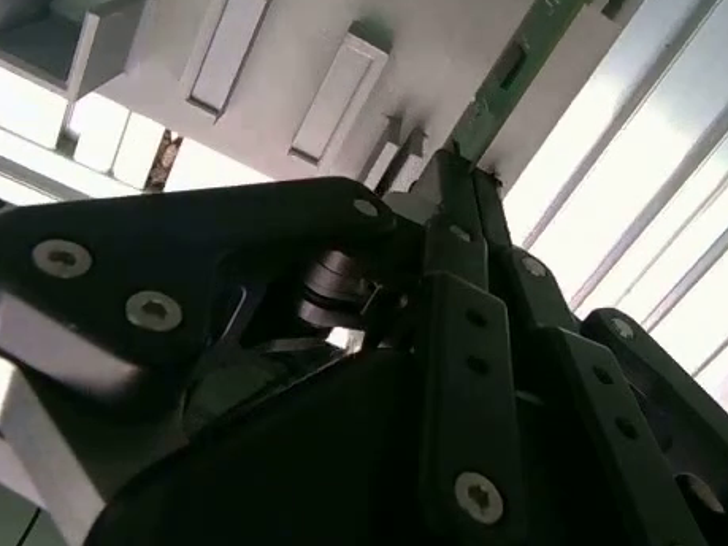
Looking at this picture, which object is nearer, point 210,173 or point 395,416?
point 395,416

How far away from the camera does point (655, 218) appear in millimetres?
272

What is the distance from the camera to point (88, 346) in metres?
0.071

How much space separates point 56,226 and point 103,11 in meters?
0.155

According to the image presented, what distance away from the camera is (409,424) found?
0.077m

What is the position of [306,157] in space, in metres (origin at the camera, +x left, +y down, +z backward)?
(0.022, -0.046, -0.252)

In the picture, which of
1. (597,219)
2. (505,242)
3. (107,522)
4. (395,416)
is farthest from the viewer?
(597,219)

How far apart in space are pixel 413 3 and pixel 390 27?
12 millimetres

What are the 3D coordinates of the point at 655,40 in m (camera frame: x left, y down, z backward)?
(-0.113, -0.090, -0.229)

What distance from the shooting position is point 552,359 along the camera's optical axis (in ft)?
0.324

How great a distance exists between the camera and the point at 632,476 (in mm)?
75

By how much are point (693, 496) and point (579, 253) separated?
0.200m

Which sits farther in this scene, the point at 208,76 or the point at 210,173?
the point at 210,173

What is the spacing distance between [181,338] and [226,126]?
0.651 ft

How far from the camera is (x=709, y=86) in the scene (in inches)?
9.32

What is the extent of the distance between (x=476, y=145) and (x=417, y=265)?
5.8 cm

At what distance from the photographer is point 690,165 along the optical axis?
256 mm

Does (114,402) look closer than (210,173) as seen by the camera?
Yes

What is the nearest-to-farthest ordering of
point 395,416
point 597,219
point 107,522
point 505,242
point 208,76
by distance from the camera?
point 107,522 → point 395,416 → point 505,242 → point 208,76 → point 597,219

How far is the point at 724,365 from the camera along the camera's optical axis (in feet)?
1.027

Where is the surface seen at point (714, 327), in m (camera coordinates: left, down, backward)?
(-0.175, 0.028, -0.301)

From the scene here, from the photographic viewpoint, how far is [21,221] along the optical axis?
80mm

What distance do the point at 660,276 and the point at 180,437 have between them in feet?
0.876
